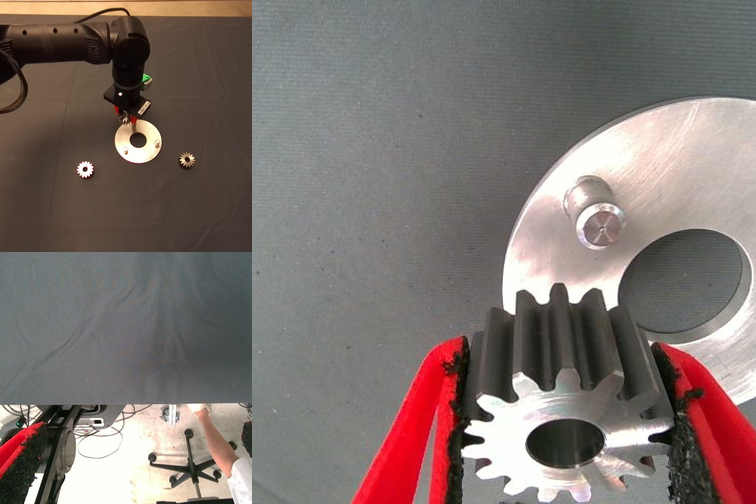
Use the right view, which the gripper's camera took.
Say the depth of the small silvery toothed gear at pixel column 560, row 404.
It's 73 millimeters away.

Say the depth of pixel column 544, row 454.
It's 83 millimeters away.

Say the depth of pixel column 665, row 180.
It's 134 millimeters away.

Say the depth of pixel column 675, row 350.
It's 83 millimeters away.

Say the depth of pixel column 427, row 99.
It's 130 millimeters away.

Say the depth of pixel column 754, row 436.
It's 63 millimeters away.

